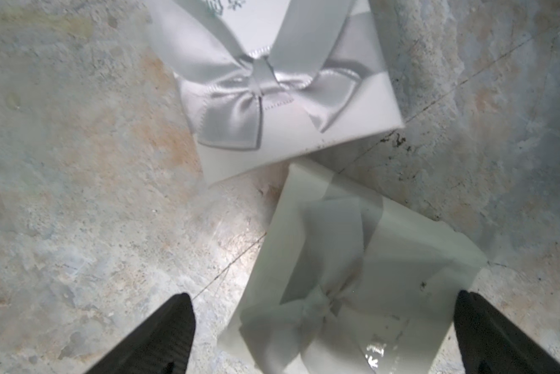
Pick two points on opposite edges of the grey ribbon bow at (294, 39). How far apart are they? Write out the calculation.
Actual size ≈ 7.0 cm
Endpoints: (173, 69), (373, 21)
Size in the image = √((373 - 173)² + (69 - 21)²) = 206 px
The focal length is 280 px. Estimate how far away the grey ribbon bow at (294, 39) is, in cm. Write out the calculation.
Distance = focal length × actual size / size in the image = 280 × 7.0 / 206 = 9.5 cm
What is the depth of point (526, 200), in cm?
13.1
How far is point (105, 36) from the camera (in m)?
0.14
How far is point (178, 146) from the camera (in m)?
0.14
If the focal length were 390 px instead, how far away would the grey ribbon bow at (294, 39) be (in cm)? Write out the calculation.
Distance = focal length × actual size / size in the image = 390 × 7.0 / 206 = 13.3 cm
